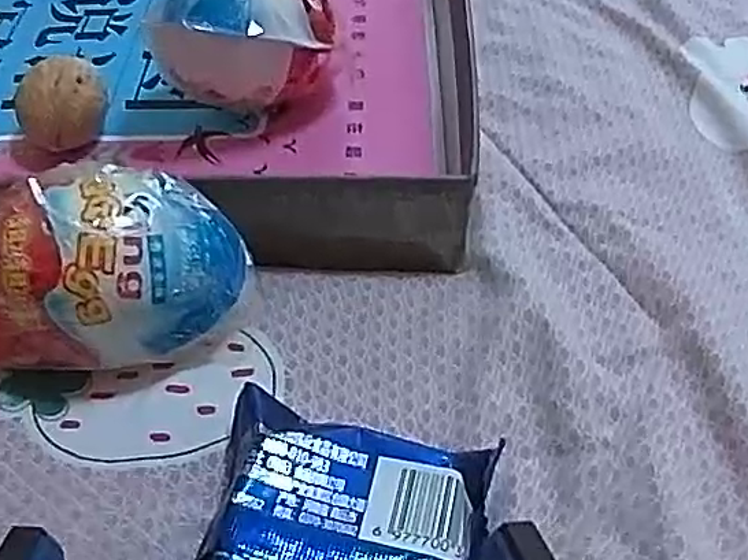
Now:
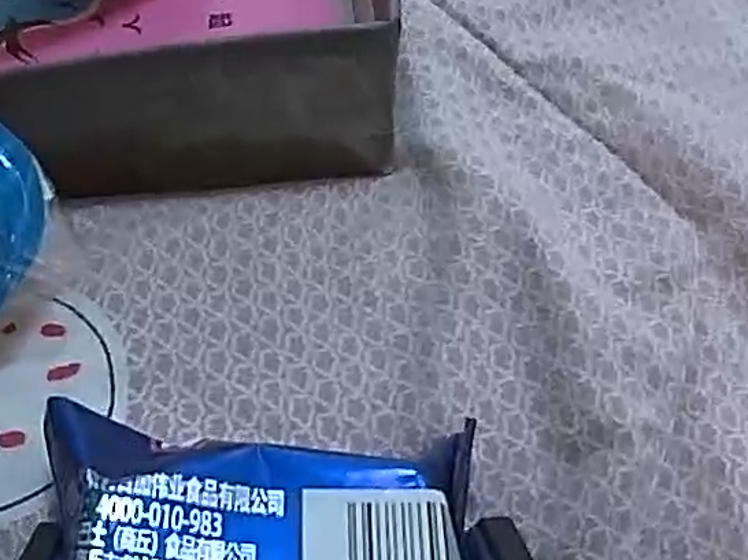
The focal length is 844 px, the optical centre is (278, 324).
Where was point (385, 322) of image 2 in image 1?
[448, 364]
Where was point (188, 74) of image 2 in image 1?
[339, 194]
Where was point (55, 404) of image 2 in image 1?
[248, 387]
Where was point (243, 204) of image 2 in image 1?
[363, 282]
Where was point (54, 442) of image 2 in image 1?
[241, 408]
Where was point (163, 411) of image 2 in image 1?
[306, 404]
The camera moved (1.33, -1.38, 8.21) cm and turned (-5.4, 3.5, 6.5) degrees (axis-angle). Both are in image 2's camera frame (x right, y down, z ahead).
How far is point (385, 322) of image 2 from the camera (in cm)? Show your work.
Same point in image 1: (448, 364)
Lens distortion: small
With the camera's turn undone = (448, 364) rotated by (5.4, -3.5, -6.5) degrees = (394, 268)
Disparity in y = 268 - 322 = -54 px
Pixels from centre = 268 - 324 = -56 px
Depth = (focal length * move down - pixels from centre * move ahead) / disparity = (844 * (-1.38) - (-56) * 8.21) / (-54) = (-1164.72 - (-459.76)) / (-54) = -704.96 / (-54) = 13.1 cm
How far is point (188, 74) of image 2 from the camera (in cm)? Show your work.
Same point in image 1: (339, 194)
Lens distortion: too large to triangulate
Estimated depth ~ 14.3 cm
